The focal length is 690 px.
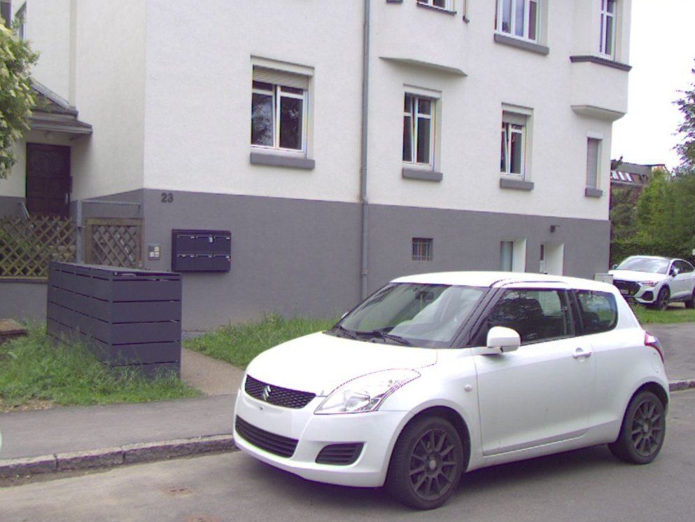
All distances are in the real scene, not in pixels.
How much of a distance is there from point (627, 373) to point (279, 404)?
295 centimetres

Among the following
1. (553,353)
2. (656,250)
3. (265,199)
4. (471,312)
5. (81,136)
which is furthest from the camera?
(656,250)

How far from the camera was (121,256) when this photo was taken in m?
11.1

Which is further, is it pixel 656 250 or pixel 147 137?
pixel 656 250

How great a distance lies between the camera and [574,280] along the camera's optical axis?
774 inches

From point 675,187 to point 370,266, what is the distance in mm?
28122

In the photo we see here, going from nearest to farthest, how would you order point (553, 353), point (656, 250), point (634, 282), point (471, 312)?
point (471, 312)
point (553, 353)
point (634, 282)
point (656, 250)

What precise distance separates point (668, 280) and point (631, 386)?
17981 millimetres

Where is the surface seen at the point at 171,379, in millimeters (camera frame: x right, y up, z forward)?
(-1945, -1255, 7375)

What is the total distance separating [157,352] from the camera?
7273 millimetres

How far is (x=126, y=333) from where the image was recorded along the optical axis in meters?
7.06

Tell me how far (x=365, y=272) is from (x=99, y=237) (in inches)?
238

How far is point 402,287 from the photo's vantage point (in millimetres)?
15627

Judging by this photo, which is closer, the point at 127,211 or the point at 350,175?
the point at 127,211

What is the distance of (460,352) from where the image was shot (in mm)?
4909

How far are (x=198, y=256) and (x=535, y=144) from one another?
1006cm

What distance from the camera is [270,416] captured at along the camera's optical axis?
4612mm

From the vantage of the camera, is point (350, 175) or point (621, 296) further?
point (621, 296)

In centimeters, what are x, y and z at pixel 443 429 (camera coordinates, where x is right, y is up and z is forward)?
(59, -103, 454)

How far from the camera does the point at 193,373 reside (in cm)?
972

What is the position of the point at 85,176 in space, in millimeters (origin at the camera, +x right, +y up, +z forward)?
(-5574, 1750, 14063)

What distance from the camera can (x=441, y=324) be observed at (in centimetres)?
657

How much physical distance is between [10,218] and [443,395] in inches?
484
